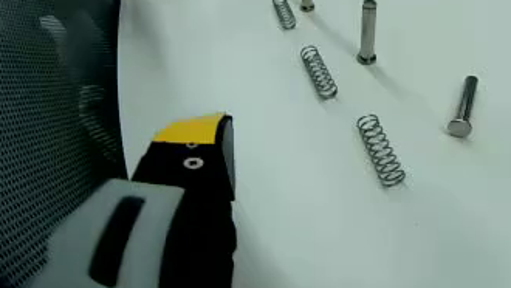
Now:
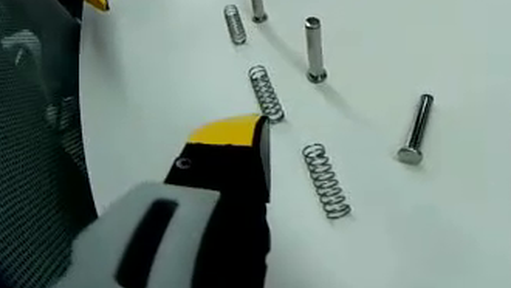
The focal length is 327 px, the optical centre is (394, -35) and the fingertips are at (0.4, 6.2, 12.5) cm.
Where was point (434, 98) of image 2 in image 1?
[479, 80]
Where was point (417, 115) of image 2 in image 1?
[464, 93]
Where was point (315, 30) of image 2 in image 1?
[371, 11]
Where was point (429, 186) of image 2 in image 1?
[477, 158]
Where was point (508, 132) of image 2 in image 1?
out of view
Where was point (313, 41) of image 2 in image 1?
[368, 22]
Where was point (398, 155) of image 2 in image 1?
[448, 128]
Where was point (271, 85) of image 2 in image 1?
[324, 64]
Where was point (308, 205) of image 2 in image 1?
[363, 173]
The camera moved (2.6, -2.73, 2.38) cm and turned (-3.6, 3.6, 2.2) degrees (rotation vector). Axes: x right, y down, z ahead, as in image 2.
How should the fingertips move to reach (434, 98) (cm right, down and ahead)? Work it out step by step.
Same point in image 1: (479, 80)
Lens distortion: small
Without the rotation = (479, 80) rotated by (3.6, -3.6, -2.2) degrees = (460, 53)
Shift in y = 53 - 98 = -45 px
Pixels from centre = 53 - (-35) = 88 px
Depth = (focal length × move down - pixels from centre × move ahead) / shift = (327 × (-2.73) - 88 × 2.38) / (-45) = (-892.71 - 209.44) / (-45) = -1102.15 / (-45) = 24.5 cm
Right of the camera ≈ 3.2 cm
Down from the camera ≈ 10.7 cm
Offset = (right, down, depth) - fingertips = (3.2, 10.7, 24.5) - (0.4, 6.2, 12.5) = (2.8, 4.5, 12.0) cm
Between the fingers? no
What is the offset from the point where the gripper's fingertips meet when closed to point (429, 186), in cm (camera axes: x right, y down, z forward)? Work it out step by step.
Same point in image 1: (477, 158)
Lens distortion: too large to triangulate
Estimated depth ≈ 17.4 cm
Right of the camera ≈ 2.3 cm
Down from the camera ≈ 14.2 cm
Offset = (right, down, depth) - fingertips = (2.3, 14.2, 17.4) - (0.4, 6.2, 12.5) = (1.9, 8.0, 4.9) cm
Between the fingers? no
